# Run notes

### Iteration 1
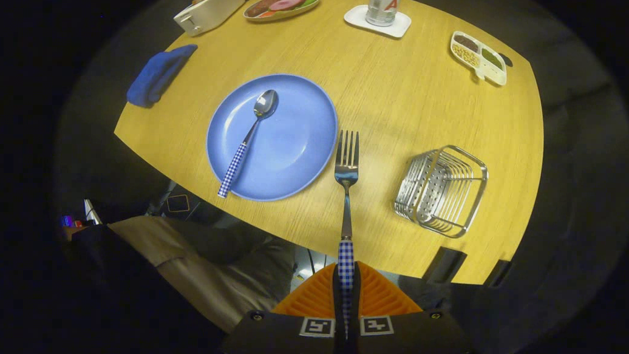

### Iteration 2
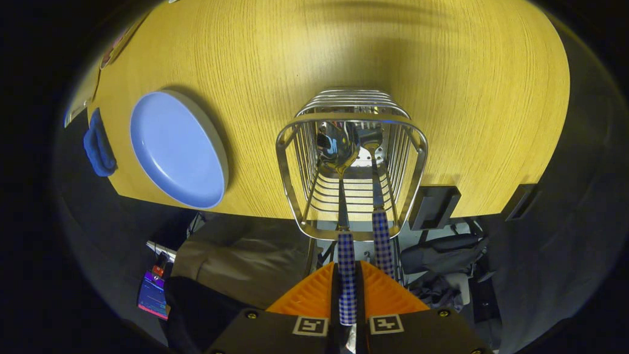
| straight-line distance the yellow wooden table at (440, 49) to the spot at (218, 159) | 0.281 m |
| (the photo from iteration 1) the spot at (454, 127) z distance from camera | 0.269 m |
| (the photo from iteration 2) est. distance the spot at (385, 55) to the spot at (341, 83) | 0.057 m |
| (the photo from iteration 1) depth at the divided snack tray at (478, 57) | 0.250 m |
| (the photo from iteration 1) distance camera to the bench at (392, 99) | 0.281 m |
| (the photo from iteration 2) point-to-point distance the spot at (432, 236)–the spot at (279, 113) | 1.178 m |
